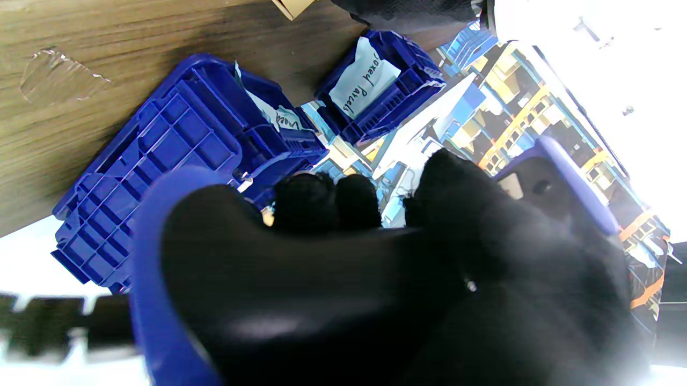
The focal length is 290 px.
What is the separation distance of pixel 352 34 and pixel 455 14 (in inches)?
12.10

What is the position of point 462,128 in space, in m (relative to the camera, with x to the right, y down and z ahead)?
(0.383, -0.204, 0.985)

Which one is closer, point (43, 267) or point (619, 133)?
point (43, 267)

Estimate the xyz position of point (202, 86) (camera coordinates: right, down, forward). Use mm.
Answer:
(-137, -97, 274)

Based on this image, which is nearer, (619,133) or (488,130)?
(488,130)

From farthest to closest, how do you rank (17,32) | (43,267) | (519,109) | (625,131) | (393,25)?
(625,131)
(519,109)
(43,267)
(393,25)
(17,32)

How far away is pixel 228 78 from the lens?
0.313 meters

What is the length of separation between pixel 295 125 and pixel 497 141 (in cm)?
84.1

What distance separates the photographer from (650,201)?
107.3 centimetres

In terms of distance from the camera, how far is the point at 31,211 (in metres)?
0.341

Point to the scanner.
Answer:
[268,299]

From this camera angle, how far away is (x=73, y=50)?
22.6cm

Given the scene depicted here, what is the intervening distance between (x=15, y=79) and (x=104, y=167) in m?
0.123

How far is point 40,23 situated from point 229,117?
136 mm

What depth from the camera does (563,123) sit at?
1.084m

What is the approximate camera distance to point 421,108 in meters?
0.942

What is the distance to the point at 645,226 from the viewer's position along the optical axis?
39.99 inches

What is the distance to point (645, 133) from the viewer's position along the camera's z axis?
3.949 feet
